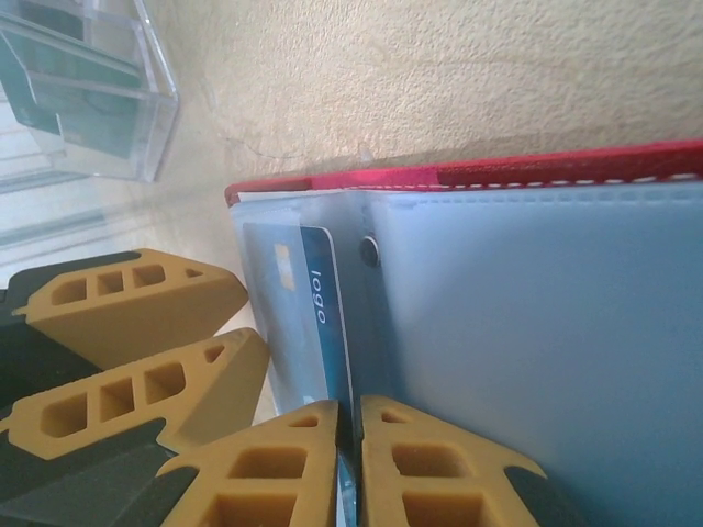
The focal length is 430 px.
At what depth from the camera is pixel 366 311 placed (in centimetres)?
9.0

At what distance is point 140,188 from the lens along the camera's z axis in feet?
0.99

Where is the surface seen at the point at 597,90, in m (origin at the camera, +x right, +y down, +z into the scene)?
(0.028, -0.019, 0.048)

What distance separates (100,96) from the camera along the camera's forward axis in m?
0.17

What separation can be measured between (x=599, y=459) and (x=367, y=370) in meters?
0.05

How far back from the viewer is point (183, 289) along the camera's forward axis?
0.14 meters

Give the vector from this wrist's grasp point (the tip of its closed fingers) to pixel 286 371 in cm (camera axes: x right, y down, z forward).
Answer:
(-1.9, -0.1, 3.6)

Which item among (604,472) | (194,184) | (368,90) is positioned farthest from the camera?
(194,184)

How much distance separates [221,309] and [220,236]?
4.1 centimetres

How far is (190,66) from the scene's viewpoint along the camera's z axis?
148 mm

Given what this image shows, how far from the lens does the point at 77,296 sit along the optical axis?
142 mm

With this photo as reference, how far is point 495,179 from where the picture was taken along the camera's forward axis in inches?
2.39

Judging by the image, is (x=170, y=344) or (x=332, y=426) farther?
(x=170, y=344)

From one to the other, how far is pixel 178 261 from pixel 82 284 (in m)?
0.03

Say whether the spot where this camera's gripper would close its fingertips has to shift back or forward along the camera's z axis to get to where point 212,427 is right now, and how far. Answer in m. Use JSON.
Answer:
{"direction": "forward", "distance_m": 0.018}

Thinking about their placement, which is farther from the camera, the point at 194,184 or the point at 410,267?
the point at 194,184

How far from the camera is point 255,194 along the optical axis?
0.13 meters

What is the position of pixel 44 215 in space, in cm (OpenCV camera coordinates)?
(-44.2, -6.5, 62.2)

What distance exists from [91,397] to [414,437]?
0.08 meters

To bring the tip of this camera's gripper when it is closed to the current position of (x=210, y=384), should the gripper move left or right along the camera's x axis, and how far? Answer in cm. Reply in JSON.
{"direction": "left", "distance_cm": 3.7}

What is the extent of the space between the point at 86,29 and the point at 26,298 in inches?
3.98

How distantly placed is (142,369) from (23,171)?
0.65 m

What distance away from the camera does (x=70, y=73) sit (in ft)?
0.51

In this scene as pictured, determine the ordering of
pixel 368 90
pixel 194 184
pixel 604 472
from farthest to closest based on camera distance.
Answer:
pixel 194 184
pixel 368 90
pixel 604 472

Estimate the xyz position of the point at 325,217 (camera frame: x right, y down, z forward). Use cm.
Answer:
(-0.5, -0.9, 8.8)

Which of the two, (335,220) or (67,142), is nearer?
(335,220)

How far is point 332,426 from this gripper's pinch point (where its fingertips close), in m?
0.02
